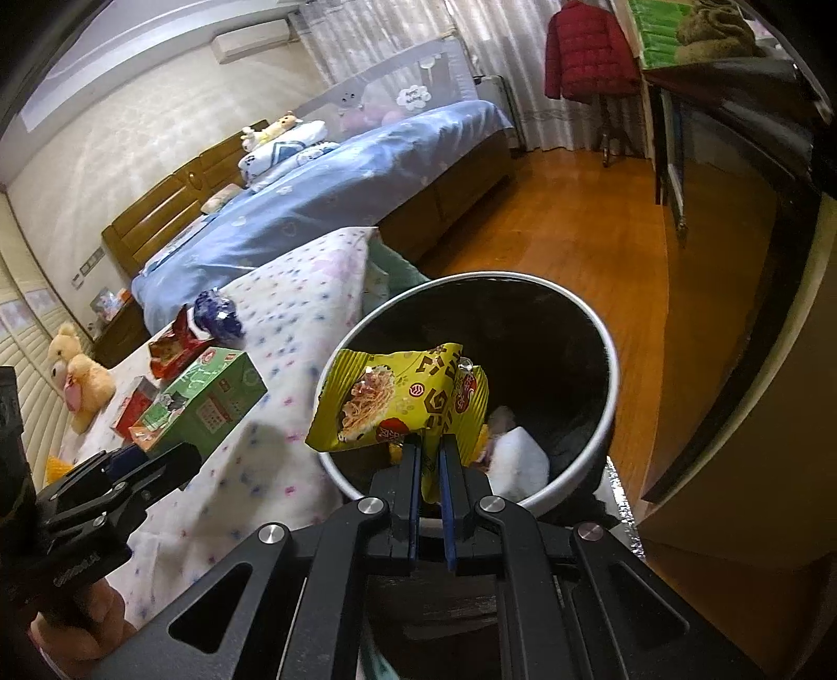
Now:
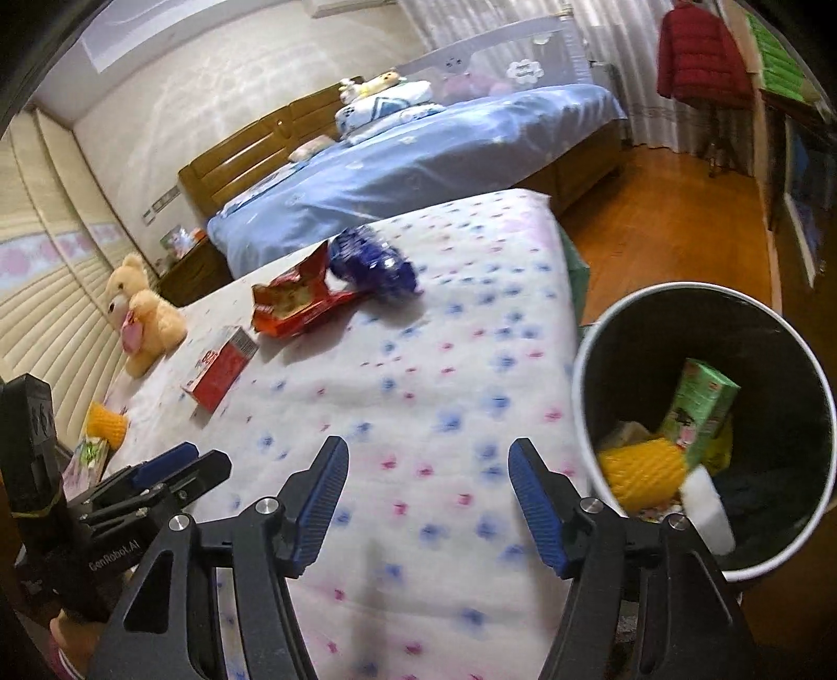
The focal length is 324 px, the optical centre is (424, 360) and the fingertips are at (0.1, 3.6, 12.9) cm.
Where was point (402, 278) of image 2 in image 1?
[227, 325]
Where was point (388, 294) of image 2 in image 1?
[222, 338]
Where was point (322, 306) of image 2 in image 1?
[187, 353]
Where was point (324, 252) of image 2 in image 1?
[185, 313]
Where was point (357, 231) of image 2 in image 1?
[208, 293]
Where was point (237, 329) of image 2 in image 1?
[142, 378]
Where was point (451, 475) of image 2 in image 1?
[235, 448]
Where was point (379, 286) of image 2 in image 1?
[216, 333]
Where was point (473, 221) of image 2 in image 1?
[297, 266]
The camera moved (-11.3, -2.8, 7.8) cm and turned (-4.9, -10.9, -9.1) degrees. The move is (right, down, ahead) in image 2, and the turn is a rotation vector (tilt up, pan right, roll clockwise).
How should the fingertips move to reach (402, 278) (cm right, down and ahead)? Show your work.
In image 1: (227, 325)
Lens distortion: too large to triangulate
Depth by eye: about 22.2 cm
Right of the camera = (x - centre x) * depth / focal length = (402 - 424) * 22.2 / 324 = -1.5 cm
Down from the camera = (y - centre y) * depth / focal length = (278 - 360) * 22.2 / 324 = -5.6 cm
From the fingertips = (right, down, depth) - fingertips = (-1.5, -5.6, 22.2) - (0.1, 3.6, 12.9) = (-1.6, -9.2, 9.3) cm
Between the fingers? no
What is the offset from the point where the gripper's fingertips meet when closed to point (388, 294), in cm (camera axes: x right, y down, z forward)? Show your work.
In image 1: (222, 338)
Lens distortion: too large to triangulate
Depth by eye: about 22.8 cm
Right of the camera = (x - centre x) * depth / focal length = (388 - 424) * 22.8 / 324 = -2.5 cm
Down from the camera = (y - centre y) * depth / focal length = (294 - 360) * 22.8 / 324 = -4.6 cm
From the fingertips = (right, down, depth) - fingertips = (-2.5, -4.6, 22.8) - (0.1, 3.6, 12.9) = (-2.6, -8.2, 9.9) cm
Between the fingers? no
